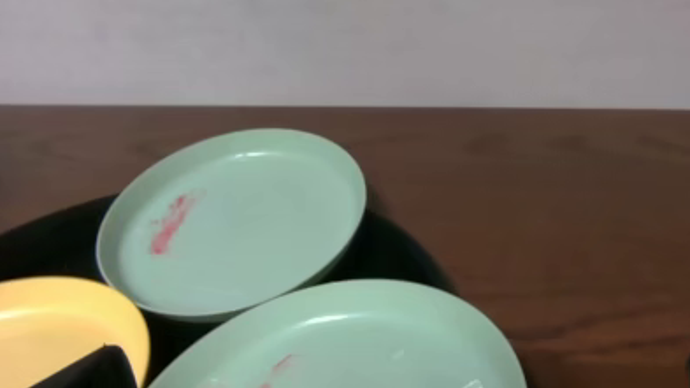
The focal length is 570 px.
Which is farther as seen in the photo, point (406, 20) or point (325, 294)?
point (406, 20)

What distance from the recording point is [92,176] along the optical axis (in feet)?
1.775

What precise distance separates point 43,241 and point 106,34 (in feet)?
0.997

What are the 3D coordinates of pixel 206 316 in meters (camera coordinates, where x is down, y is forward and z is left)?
(0.071, 0.339, 0.079)

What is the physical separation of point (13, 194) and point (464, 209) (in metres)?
0.391

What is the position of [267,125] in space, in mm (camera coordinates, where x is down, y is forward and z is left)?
(-72, 607, 79)

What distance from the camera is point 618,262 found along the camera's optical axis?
366 mm

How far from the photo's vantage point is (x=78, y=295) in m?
0.362

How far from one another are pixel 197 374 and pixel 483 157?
1.025 ft

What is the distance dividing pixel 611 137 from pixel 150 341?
427mm

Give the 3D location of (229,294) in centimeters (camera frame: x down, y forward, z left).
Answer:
(6.2, 36.4, 7.0)

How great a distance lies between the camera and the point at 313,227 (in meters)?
0.399

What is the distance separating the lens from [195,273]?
384 mm

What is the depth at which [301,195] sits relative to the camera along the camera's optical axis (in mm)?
429

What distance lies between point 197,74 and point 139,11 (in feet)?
0.285

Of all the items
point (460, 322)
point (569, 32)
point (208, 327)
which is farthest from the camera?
point (569, 32)

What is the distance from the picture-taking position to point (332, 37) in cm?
59.4

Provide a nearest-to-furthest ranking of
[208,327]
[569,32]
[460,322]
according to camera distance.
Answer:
[460,322] < [208,327] < [569,32]

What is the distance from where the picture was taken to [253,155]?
0.467 metres

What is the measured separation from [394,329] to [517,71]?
363mm

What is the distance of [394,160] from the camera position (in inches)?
20.40

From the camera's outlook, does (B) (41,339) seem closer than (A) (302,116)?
Yes

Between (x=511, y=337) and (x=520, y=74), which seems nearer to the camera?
(x=511, y=337)
